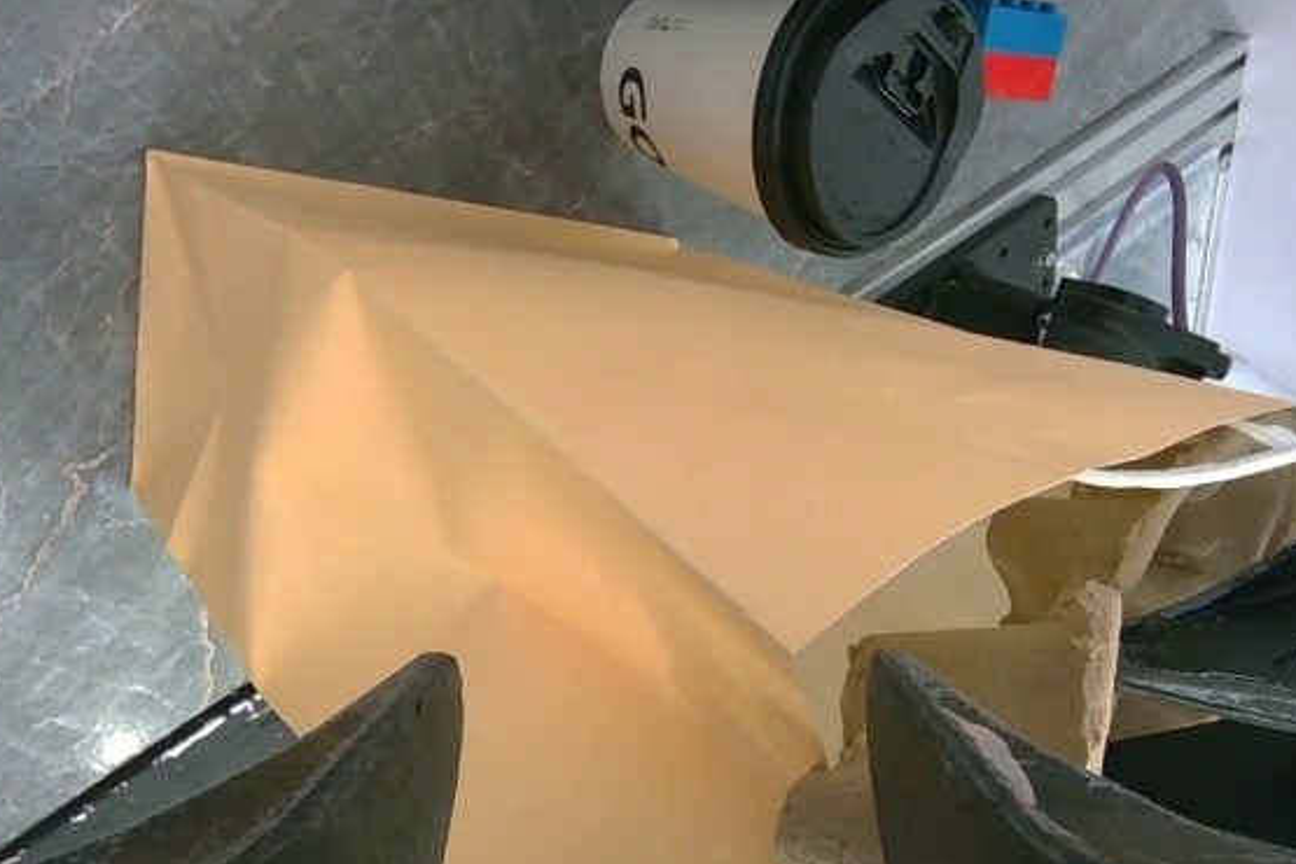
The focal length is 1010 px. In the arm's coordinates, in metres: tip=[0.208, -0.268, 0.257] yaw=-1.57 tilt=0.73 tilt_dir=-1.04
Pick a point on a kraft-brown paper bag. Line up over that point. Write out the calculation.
Kraft-brown paper bag: pixel (535, 444)
Going straight down, the gripper lands at: (488, 530)
Gap right in the image ~ 0.005 m
Gap up in the image ~ 0.019 m
Image right, in the arm's axes = (cos(yaw), sin(yaw)) = (cos(-1.57), sin(-1.57)) = (0.001, -1.000)
Image up, in the arm's axes = (-sin(yaw), cos(yaw)) = (1.000, 0.001)
Move = gap right * image right + gap up * image up = 0.005 * (0.001, -1.000) + 0.019 * (1.000, 0.001) = (0.019, -0.005) m
Goal = tip + move = (0.208, -0.268) + (0.019, -0.005) = (0.227, -0.273) m
Distance to move = sqrt(0.019**2 + (-0.005)**2) = 0.01965 m
Lined up to begin with (within 0.02 m)? 0.01965 < 0.02, so yes
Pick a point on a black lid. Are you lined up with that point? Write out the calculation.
Black lid: pixel (872, 94)
Going straight down, the gripper lands at: (488, 530)
Gap right in the image ~ 0.181 m
Gap up in the image ~ 0.052 m
Image right, in the arm's axes = (cos(yaw), sin(yaw)) = (cos(-1.57), sin(-1.57)) = (0.001, -1.000)
Image up, in the arm's axes = (-sin(yaw), cos(yaw)) = (1.000, 0.001)
Move = gap right * image right + gap up * image up = 0.181 * (0.001, -1.000) + 0.052 * (1.000, 0.001) = (0.052, -0.181) m
Goal = tip + move = (0.208, -0.268) + (0.052, -0.181) = (0.260, -0.449) m
Distance to move = sqrt(0.052**2 + (-0.181)**2) = 0.188 m
Lined up (within 0.02 m)? 0.188 >= 0.02, so no
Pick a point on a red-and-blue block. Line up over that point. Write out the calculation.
Red-and-blue block: pixel (1023, 24)
Going straight down, the gripper lands at: (488, 530)
Gap right in the image ~ 0.377 m
Gap up in the image ~ 0.060 m
Image right, in the arm's axes = (cos(yaw), sin(yaw)) = (cos(-1.57), sin(-1.57)) = (0.001, -1.000)
Image up, in the arm's axes = (-sin(yaw), cos(yaw)) = (1.000, 0.001)
Move = gap right * image right + gap up * image up = 0.377 * (0.001, -1.000) + 0.060 * (1.000, 0.001) = (0.060, -0.377) m
Goal = tip + move = (0.208, -0.268) + (0.060, -0.377) = (0.268, -0.645) m
Distance to move = sqrt(0.060**2 + (-0.377)**2) = 0.382 m
Lined up to begin with (within 0.02 m)? 0.382 >= 0.02, so no
